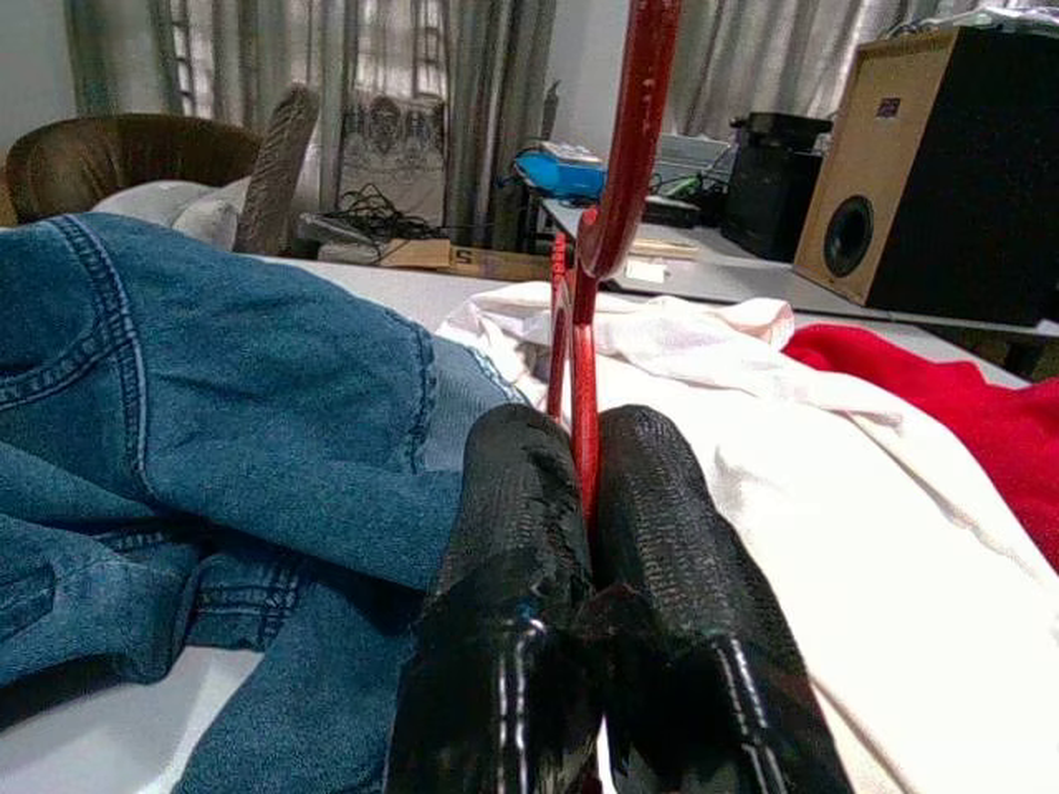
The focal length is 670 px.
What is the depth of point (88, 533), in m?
0.223
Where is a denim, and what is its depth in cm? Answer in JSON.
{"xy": [234, 437], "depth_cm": 23.9}
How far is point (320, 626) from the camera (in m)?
0.204
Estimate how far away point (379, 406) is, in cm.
26.6
